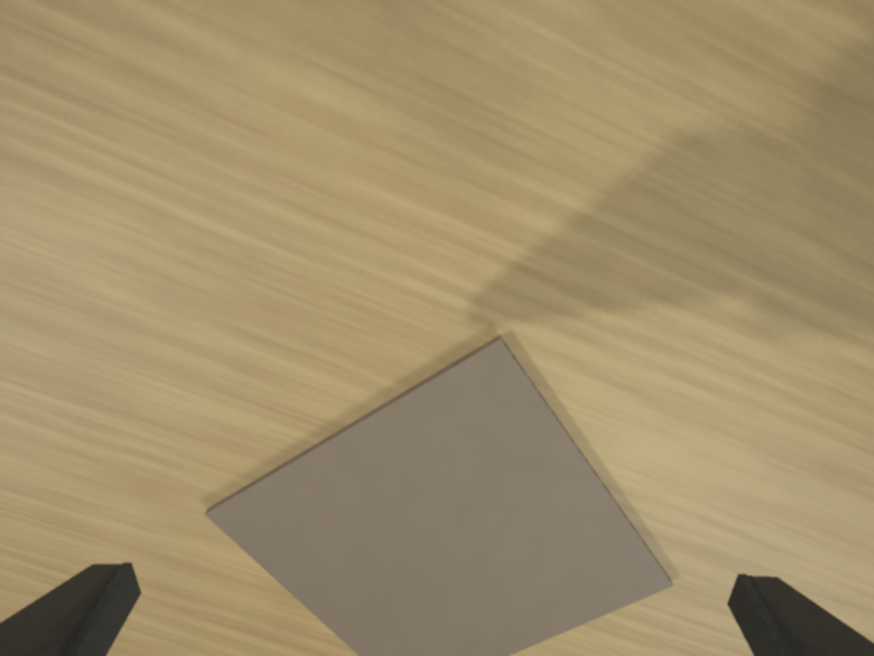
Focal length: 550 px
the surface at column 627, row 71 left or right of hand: right
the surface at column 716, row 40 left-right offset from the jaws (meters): right: 0.053
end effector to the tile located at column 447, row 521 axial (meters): 0.050
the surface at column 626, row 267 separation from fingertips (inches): 3.1
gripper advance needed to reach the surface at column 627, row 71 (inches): 2.2
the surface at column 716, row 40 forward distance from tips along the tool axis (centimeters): 5.6
